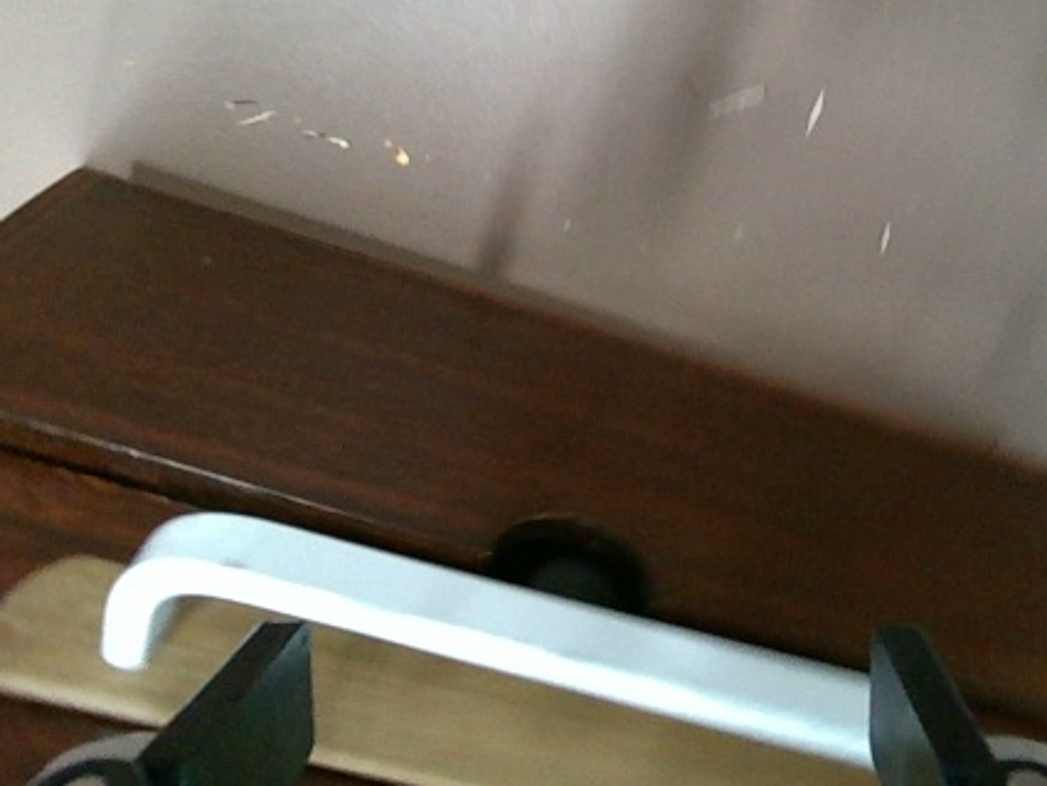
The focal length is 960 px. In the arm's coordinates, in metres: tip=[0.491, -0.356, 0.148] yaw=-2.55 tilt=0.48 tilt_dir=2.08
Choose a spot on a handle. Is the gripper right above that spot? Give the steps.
Handle: pixel (597, 639)
Where the gripper would land: (594, 633)
Error right in the image ≈ -0.001 m
Error up in the image ≈ -0.004 m
Image right, in the arm's axes = (cos(yaw), sin(yaw)) = (cos(-2.55), sin(-2.55)) = (-0.830, -0.558)
Image up, in the arm's axes = (-sin(yaw), cos(yaw)) = (0.558, -0.830)
Move = error right × image right + error up × image up = -0.001 × (-0.830, -0.558) + (-0.004) × (0.558, -0.830) = (-0.001, 0.004) m
New position = tip + move = (0.491, -0.356) + (-0.001, 0.004) = (0.490, -0.352) m
Distance to move = √((-0.001)² + 0.004²) = 0.004 m
Lined up (within 0.02 m)? 0.004 < 0.02, so yes
